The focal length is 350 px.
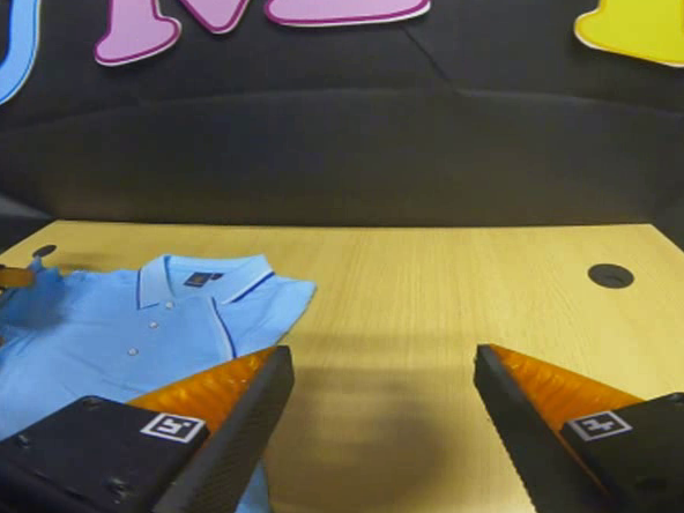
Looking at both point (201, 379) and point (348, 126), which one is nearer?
point (201, 379)

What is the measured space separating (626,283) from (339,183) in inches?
15.28

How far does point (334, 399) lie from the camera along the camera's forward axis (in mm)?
247

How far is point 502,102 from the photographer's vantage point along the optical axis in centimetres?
31.1

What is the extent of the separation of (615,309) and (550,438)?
0.296 metres

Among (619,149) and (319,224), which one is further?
(319,224)

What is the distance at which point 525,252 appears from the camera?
394 millimetres

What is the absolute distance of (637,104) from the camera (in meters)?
0.254

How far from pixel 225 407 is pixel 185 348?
9.27 inches

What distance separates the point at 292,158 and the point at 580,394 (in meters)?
0.412

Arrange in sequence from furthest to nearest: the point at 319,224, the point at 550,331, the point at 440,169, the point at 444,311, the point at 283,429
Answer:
the point at 319,224 > the point at 440,169 > the point at 444,311 > the point at 550,331 > the point at 283,429

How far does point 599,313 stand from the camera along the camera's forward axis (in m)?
0.269

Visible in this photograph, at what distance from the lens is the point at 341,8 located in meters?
0.253

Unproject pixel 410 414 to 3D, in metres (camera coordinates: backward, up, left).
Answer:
(-0.226, -0.132, -0.046)

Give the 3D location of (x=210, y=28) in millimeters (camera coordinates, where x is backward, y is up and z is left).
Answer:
(-276, 273, 155)

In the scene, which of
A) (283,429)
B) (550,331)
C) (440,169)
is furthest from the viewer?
(440,169)

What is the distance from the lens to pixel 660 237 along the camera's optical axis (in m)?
0.353

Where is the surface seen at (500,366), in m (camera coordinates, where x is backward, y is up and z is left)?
(-0.122, -0.051, -0.061)

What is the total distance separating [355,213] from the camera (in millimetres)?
484

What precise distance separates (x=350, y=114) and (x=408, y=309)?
0.798 feet

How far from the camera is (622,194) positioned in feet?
1.196

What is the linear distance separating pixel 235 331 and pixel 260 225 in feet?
0.834

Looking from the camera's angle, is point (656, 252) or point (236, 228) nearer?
point (656, 252)
